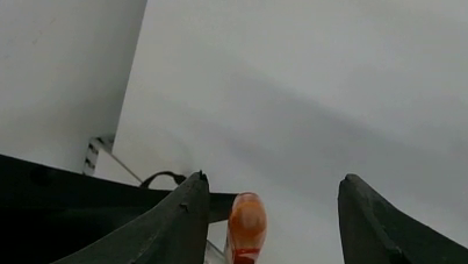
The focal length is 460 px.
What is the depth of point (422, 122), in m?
0.45
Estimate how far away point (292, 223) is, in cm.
54.8
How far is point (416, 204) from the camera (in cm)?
45.0
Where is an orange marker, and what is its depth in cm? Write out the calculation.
Location: (246, 222)
Edge pixels: (227, 230), (265, 235)
Size in the image = sqrt((265 - 227)**2 + (235 - 230)**2) = 38 px
True size ~ 1.3 cm
Distance from the camera = focal length * true size / size in the image = 460 * 1.3 / 38 = 15.7 cm
